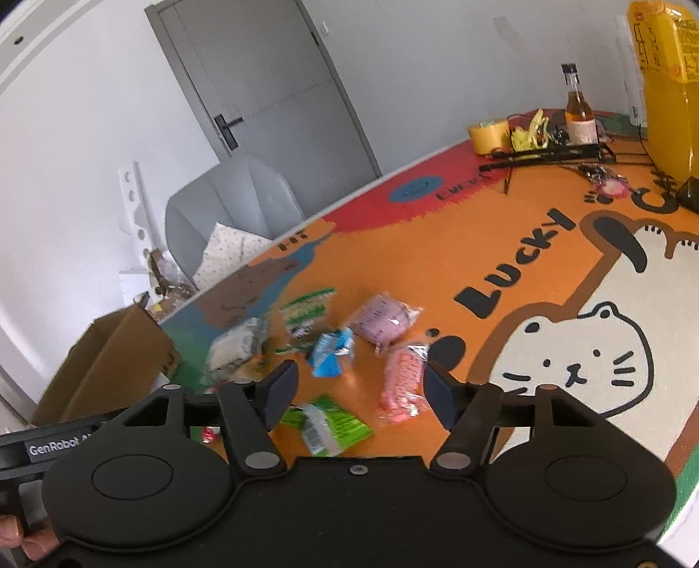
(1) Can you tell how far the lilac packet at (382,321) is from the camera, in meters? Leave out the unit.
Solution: 0.255
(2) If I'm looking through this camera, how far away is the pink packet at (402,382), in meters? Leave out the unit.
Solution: 0.204
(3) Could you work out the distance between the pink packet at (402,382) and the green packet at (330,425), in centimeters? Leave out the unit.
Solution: 5.4
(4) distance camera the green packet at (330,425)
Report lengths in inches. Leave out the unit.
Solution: 7.8
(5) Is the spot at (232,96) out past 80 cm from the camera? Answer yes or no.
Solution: yes
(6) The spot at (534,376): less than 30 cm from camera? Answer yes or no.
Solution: yes
